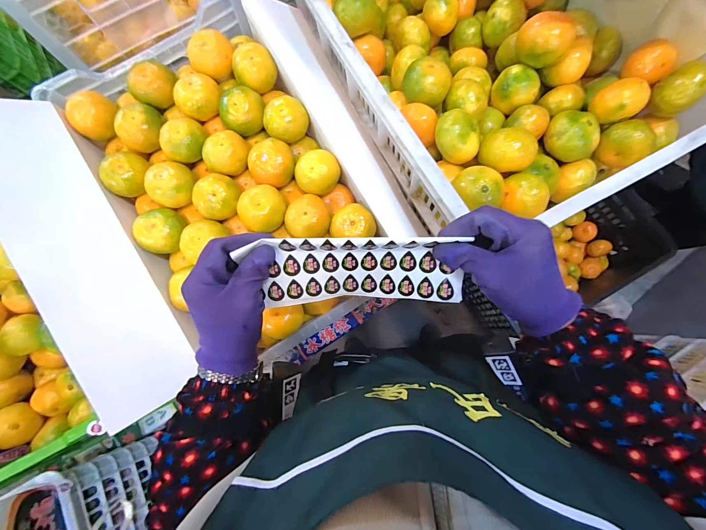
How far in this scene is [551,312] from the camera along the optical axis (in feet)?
0.869

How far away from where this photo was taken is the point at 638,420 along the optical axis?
0.239 metres

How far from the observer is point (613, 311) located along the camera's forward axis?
985 mm

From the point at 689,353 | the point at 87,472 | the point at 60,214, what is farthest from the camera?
the point at 689,353

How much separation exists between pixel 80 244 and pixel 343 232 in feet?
1.176

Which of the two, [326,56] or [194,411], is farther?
[326,56]

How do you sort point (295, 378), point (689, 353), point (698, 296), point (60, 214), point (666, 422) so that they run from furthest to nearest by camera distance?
1. point (698, 296)
2. point (689, 353)
3. point (60, 214)
4. point (295, 378)
5. point (666, 422)

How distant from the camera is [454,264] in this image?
29.1 centimetres

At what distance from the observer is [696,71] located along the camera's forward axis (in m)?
0.391

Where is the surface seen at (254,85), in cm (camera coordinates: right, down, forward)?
(-15.3, -27.9, 47.6)

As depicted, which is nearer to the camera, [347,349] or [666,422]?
[666,422]

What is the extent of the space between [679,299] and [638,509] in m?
1.535

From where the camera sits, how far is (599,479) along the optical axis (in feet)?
0.640

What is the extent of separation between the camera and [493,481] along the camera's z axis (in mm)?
160

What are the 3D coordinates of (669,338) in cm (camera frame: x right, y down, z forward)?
(97.7, 22.8, 94.5)

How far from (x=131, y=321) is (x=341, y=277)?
324mm

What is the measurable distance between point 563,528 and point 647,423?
6.06 inches

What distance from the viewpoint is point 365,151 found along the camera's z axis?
0.467m

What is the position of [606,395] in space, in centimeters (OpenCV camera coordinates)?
(20.7, 10.6, 25.0)

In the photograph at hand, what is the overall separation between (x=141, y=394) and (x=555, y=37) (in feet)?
2.322

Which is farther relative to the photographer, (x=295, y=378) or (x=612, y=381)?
(x=295, y=378)

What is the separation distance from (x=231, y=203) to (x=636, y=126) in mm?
575

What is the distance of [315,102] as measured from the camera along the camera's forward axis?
458 millimetres
